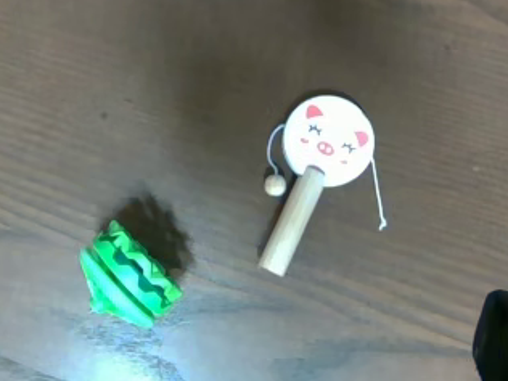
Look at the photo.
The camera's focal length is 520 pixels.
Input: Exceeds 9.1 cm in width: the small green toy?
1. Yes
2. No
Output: 2. No
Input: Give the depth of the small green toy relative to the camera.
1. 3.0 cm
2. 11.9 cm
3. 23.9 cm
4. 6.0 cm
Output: 3. 23.9 cm
